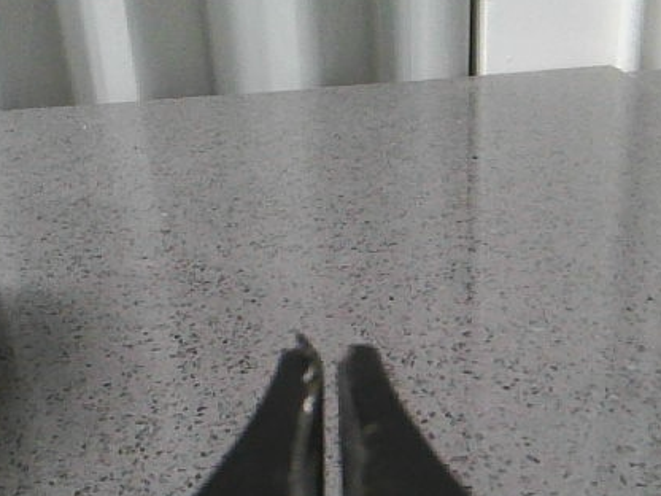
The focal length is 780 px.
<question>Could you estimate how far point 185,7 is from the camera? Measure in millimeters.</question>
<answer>653</answer>
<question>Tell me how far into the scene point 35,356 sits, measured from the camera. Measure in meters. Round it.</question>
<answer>0.31</answer>
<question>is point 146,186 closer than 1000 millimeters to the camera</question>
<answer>yes</answer>
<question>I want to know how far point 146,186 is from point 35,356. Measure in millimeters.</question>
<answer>181</answer>
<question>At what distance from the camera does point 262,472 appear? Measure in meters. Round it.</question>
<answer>0.08</answer>
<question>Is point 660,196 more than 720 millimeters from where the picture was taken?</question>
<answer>no</answer>
